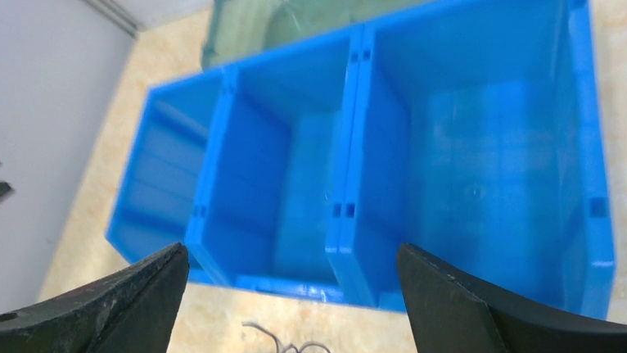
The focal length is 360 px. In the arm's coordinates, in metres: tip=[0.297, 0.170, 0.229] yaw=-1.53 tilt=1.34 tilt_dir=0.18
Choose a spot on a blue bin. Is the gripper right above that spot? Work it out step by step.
Blue bin: at (477, 179)
Where the gripper would land: (421, 308)
Gap right in the image ≈ 0.067 m
Gap up in the image ≈ 0.107 m
Image right, in the arm's axes = (cos(yaw), sin(yaw)) = (cos(-1.53), sin(-1.53)) = (0.041, -0.999)
Image up, in the arm's axes = (-sin(yaw), cos(yaw)) = (0.999, 0.041)
Move = gap right · image right + gap up · image up = 0.067 · (0.041, -0.999) + 0.107 · (0.999, 0.041) = (0.110, -0.063) m
Target = tip + move = (0.297, 0.170) + (0.110, -0.063) = (0.407, 0.107) m
Length of the move = √(0.110² + (-0.063)²) = 0.127 m
Lined up (within 0.02 m)? 0.127 ≥ 0.02, so no
